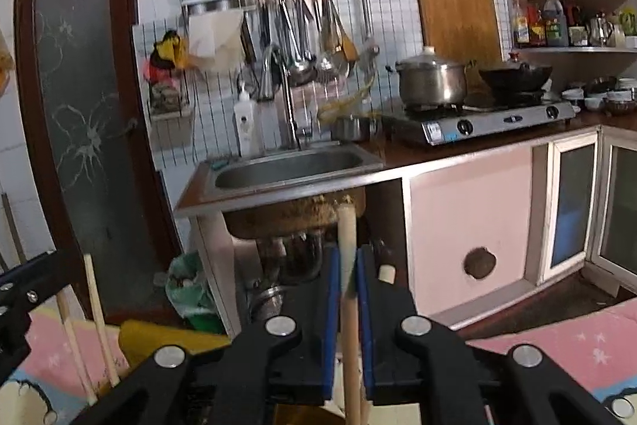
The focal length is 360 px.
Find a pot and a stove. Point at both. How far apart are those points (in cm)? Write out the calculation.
Pot: at (430, 79), depth ≈ 114.8 cm
Stove: at (482, 116), depth ≈ 110.2 cm
Gap across the image ≈ 20.6 cm
Depth gap = 114.8 − 110.2 = 4.6 cm
Straight-line distance = √(gap across the image² + depth gap²) = √(20.6² + 4.6²) = 21.1 cm
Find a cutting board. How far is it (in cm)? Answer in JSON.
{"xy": [455, 7], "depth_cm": 151.5}
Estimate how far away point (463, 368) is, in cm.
6.3
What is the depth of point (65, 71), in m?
1.149
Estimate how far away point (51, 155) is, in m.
1.188
